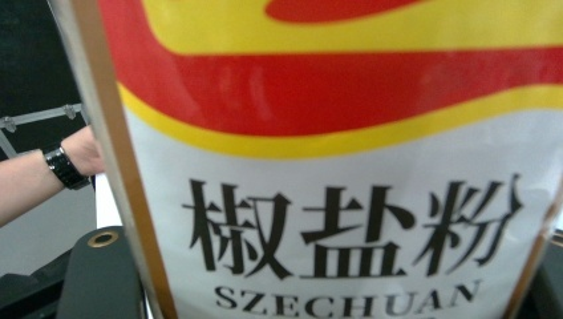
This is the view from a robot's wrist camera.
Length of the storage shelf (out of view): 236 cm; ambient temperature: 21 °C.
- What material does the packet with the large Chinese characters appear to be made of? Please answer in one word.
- Plastic
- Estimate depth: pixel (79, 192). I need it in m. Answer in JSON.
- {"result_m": 1.54}
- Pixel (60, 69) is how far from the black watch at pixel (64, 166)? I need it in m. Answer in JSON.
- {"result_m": 1.45}
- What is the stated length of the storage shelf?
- It is 236 cm.
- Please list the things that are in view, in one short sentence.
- The photo shows a seasoning packet, a person's forearm with a dark wristwatch, a metal frame and black gripper parts.
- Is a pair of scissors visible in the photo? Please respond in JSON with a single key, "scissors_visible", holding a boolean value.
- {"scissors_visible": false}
